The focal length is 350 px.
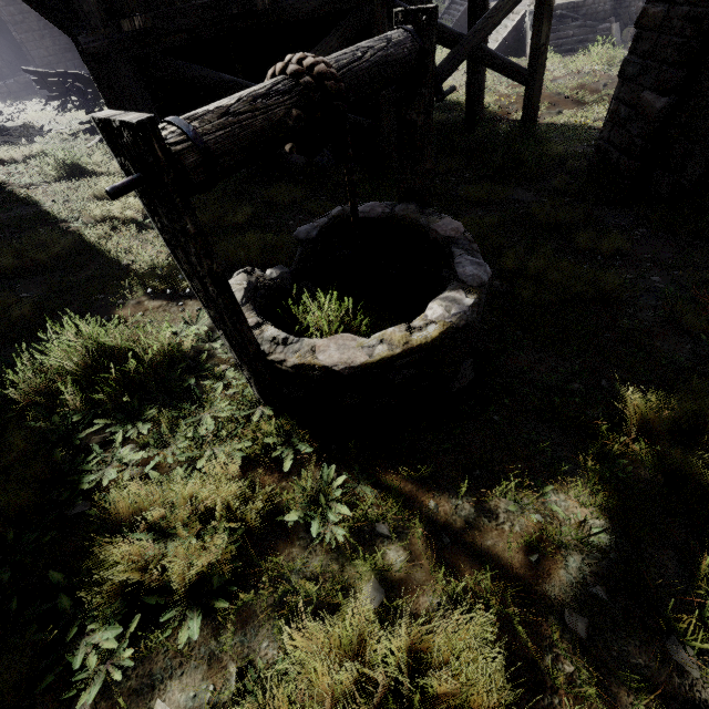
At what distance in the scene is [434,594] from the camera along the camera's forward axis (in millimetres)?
1604

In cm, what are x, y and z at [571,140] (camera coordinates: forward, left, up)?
(1000, -611, 605)

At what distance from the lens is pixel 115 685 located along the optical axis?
1391 mm

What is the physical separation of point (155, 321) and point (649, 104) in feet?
26.8

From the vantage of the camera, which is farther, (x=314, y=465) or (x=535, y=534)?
(x=314, y=465)

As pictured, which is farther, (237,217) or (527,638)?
(237,217)

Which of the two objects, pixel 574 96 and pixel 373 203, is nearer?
pixel 373 203

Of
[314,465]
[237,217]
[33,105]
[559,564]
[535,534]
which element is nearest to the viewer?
[559,564]

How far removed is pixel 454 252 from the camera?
8.46 ft

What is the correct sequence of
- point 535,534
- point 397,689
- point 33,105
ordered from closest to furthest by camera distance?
point 397,689 < point 535,534 < point 33,105

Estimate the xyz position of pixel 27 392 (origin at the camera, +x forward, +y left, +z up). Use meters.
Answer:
(2.51, 2.32, -0.27)

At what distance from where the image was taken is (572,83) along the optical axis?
13.5 m

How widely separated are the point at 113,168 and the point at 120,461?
829cm

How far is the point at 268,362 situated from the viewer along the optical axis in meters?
2.22

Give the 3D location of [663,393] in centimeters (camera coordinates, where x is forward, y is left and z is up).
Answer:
(248, -216, -27)

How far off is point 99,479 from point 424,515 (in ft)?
6.06

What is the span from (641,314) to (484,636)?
3760 mm

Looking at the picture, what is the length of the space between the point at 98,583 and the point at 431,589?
1.56 meters

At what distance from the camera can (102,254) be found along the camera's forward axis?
15.5 ft

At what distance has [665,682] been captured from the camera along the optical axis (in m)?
1.27

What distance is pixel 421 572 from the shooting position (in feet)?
5.53

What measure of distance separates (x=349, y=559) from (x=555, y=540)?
107 cm

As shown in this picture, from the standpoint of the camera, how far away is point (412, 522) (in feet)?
6.01
